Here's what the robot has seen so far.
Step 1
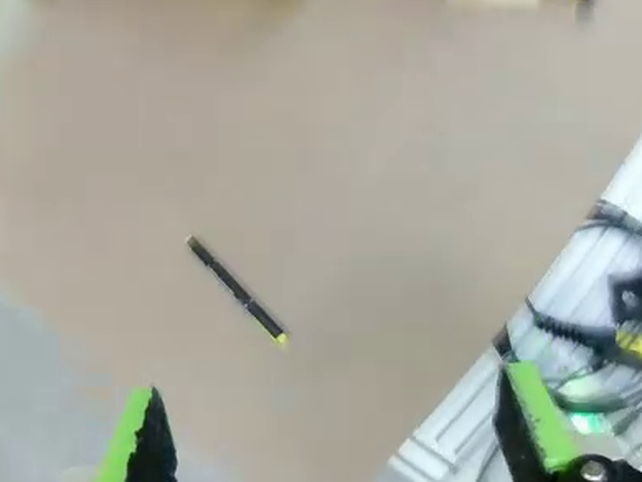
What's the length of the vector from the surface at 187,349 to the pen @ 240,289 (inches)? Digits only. 3.4
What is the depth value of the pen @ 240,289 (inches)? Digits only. 22.0
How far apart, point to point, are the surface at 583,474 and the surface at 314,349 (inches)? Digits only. 18.5
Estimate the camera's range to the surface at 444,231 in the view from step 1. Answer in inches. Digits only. 20.8
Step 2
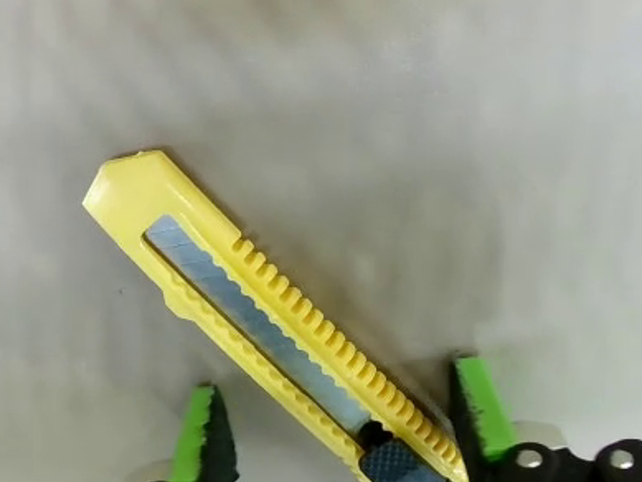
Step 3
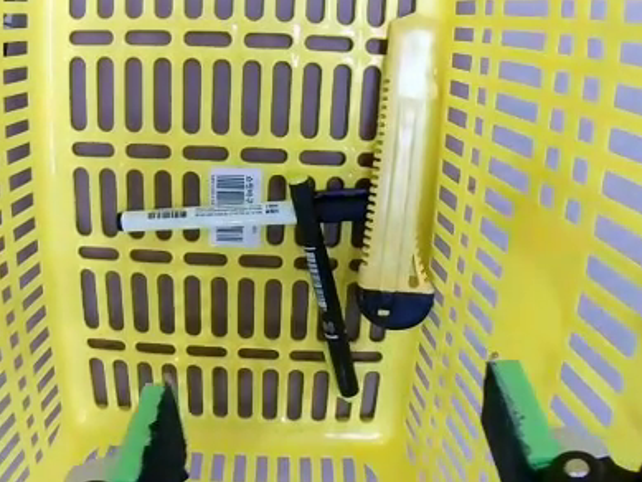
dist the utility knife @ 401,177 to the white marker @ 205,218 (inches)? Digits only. 3.7
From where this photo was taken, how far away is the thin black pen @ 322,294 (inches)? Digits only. 11.3
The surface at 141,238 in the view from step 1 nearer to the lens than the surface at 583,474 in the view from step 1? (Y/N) N
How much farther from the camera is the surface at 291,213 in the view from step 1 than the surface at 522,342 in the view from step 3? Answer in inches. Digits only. 13.8
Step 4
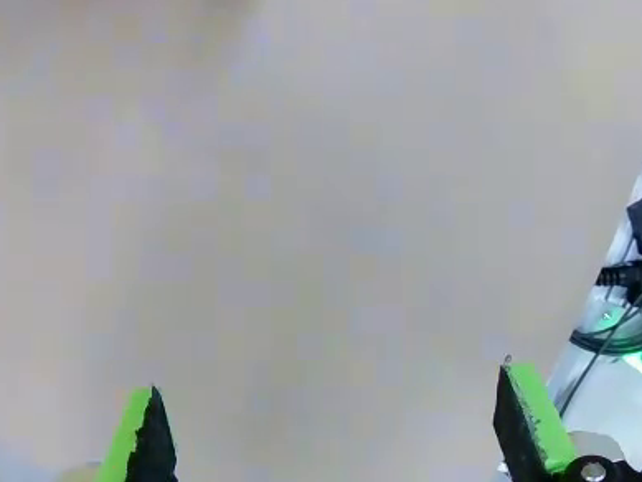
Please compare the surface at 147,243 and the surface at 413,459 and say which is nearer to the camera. surface at 147,243
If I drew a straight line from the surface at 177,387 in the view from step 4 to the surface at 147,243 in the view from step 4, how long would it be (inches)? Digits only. 4.7
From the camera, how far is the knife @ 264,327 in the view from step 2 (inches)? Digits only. 5.4
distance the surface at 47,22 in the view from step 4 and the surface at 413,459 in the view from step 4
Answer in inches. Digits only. 18.0
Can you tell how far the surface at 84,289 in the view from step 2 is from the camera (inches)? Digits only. 5.6
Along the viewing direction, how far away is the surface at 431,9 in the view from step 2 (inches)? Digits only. 4.7
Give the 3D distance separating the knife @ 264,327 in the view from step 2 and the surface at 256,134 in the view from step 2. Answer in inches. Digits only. 1.7
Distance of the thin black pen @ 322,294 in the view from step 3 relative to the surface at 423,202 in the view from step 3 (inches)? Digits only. 2.6
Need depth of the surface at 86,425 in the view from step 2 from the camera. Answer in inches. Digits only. 6.2
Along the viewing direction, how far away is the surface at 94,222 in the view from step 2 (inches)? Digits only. 5.3
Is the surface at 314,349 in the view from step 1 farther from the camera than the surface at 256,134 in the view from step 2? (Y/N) Y
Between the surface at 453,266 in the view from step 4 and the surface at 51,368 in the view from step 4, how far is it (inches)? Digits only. 12.9
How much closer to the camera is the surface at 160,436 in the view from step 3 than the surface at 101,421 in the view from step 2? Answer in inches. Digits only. 1.3
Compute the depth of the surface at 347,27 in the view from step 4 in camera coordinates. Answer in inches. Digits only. 15.8
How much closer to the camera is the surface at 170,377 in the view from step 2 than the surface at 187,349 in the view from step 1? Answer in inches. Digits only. 16.8
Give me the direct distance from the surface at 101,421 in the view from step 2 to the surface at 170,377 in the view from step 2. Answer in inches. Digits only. 1.1
